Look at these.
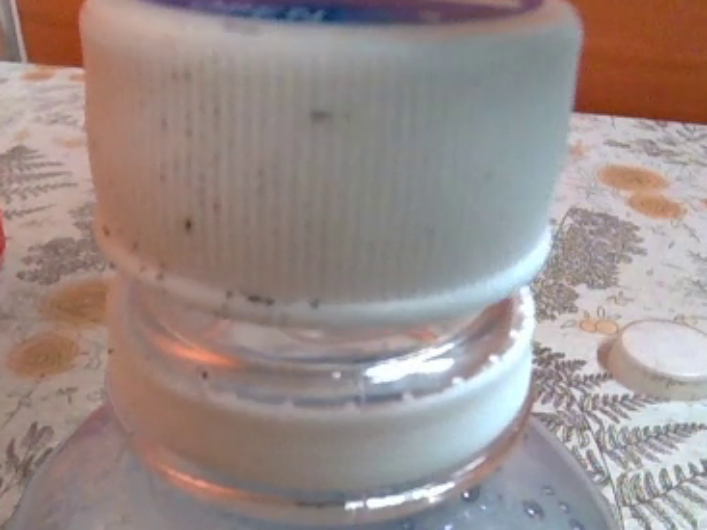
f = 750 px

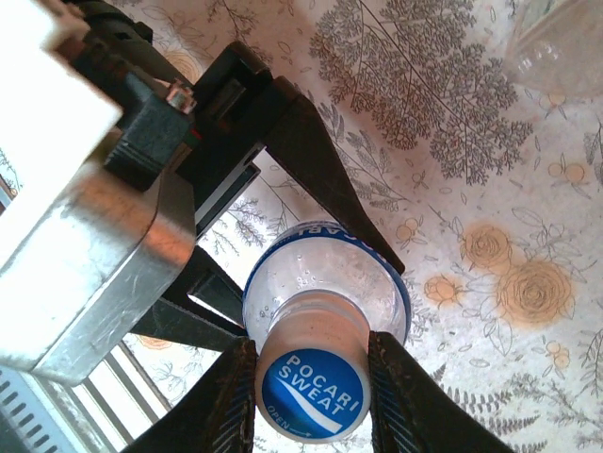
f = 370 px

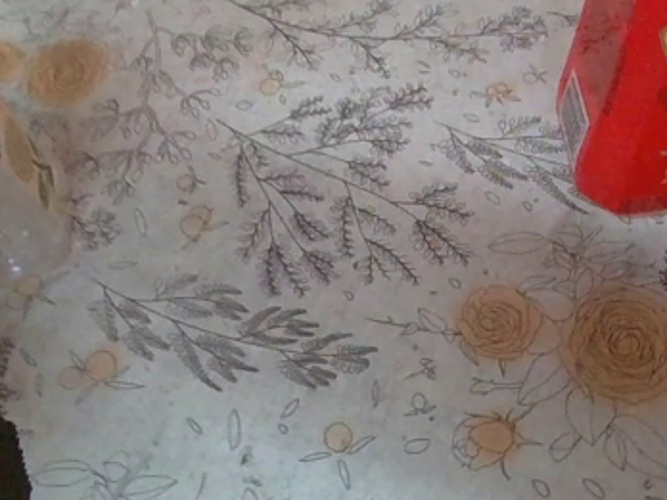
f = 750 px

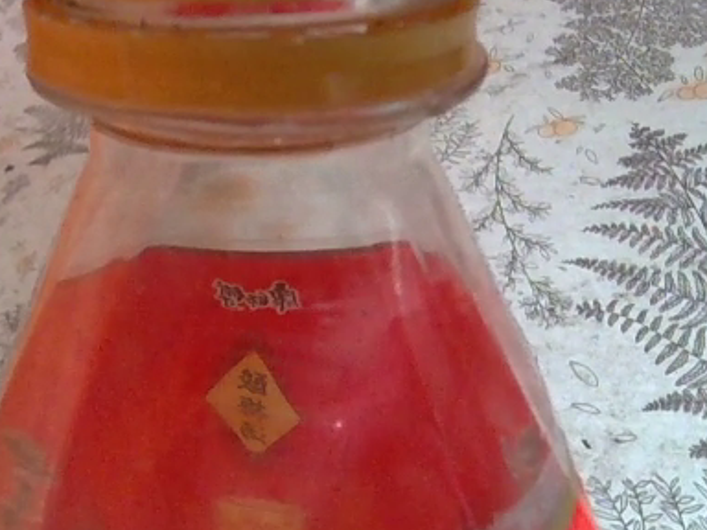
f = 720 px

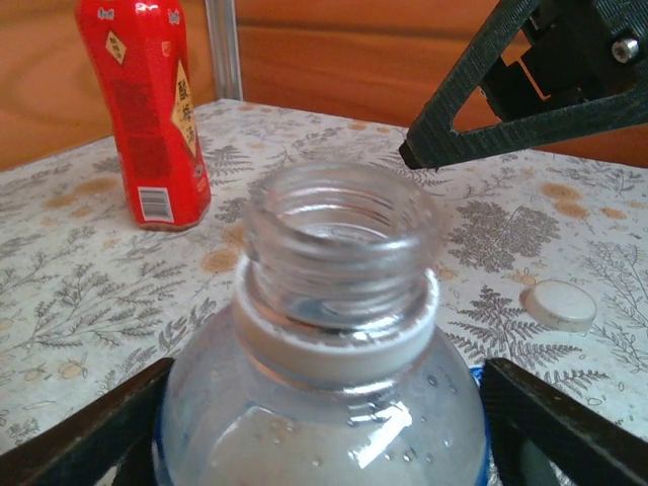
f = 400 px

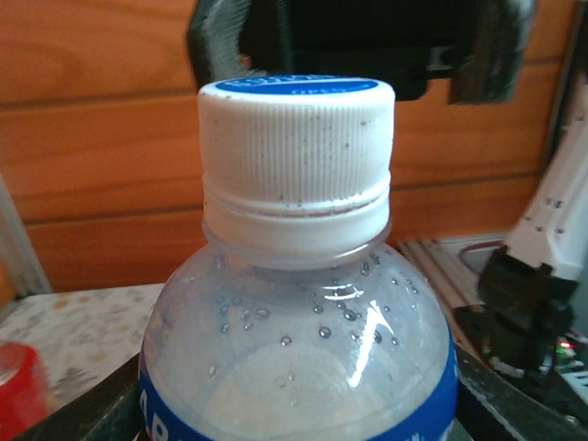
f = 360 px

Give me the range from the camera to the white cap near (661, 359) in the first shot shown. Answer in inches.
Roughly 11.4 inches.
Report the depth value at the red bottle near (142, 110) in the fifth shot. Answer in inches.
Somewhere near 11.1 inches.
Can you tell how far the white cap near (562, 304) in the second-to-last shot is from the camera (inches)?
The white cap near (562, 304) in the second-to-last shot sits about 9.9 inches away.
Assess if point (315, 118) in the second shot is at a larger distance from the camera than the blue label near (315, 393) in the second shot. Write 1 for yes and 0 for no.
1
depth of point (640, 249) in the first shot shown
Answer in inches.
The depth is 15.2 inches.
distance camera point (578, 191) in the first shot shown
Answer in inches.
Maybe 17.7 inches.
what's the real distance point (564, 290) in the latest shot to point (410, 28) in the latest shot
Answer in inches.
About 14.0 inches apart.
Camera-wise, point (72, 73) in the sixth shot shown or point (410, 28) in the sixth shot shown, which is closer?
Looks like point (410, 28) in the sixth shot shown.
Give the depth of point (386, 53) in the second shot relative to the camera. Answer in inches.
9.2 inches.
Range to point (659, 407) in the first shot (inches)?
Around 10.9 inches.
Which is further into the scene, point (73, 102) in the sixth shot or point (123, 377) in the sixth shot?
It would be point (73, 102) in the sixth shot.
